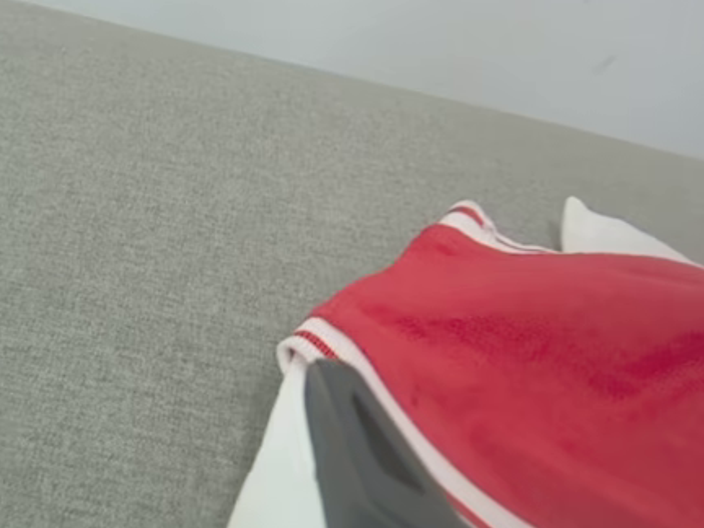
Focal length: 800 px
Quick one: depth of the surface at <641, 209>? 0.382 meters.
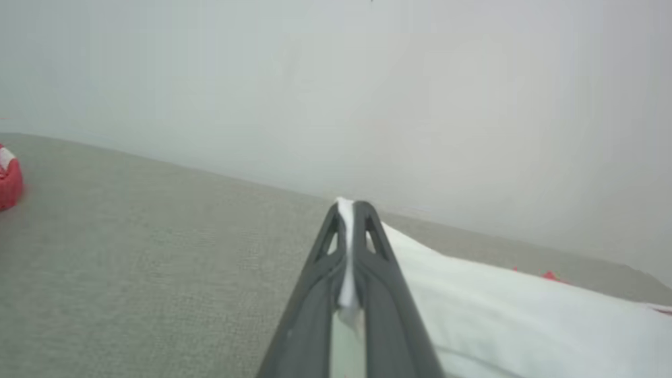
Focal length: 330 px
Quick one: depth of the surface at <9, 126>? 0.531 meters.
